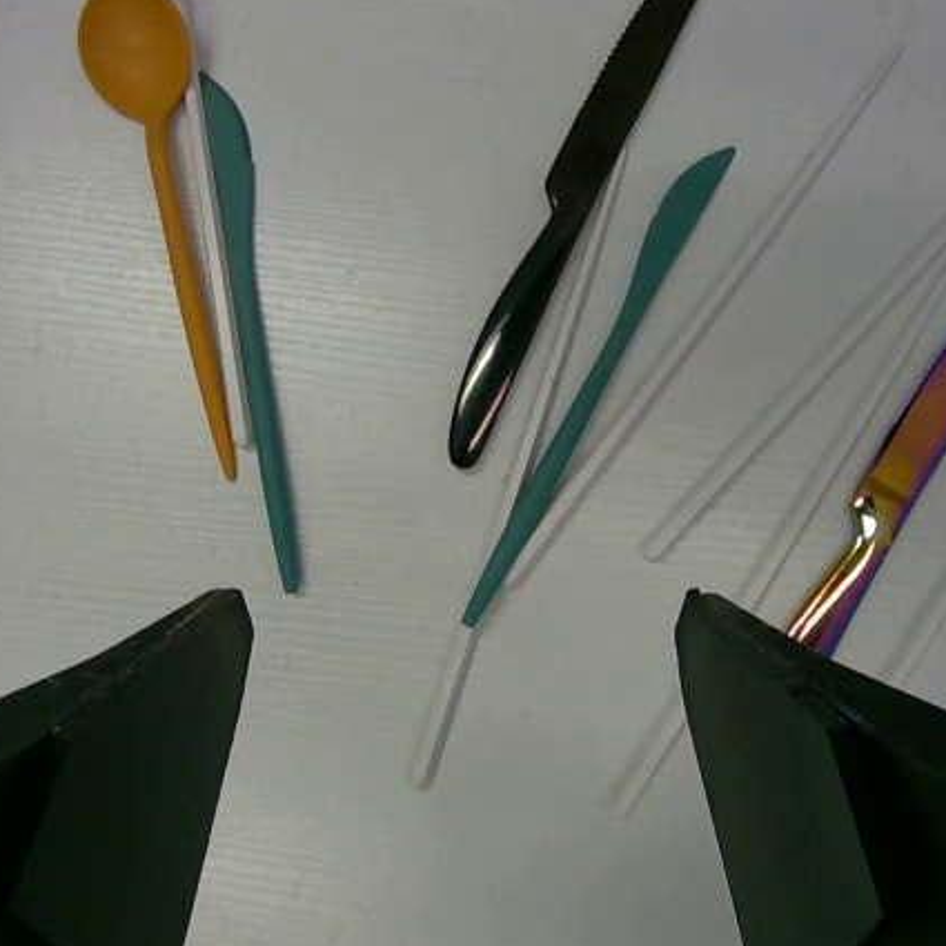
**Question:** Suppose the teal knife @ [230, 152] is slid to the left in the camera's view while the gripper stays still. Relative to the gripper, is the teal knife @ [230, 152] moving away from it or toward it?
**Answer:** away from it

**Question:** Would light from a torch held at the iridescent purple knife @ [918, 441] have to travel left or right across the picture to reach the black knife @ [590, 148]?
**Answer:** left

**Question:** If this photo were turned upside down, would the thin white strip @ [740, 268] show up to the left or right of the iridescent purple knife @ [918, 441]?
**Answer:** right

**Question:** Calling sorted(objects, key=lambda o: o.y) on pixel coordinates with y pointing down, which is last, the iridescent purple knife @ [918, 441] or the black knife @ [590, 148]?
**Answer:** the iridescent purple knife

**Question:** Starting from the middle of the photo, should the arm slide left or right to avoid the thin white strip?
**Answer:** left

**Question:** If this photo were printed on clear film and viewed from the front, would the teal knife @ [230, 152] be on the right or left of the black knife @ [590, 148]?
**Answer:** left

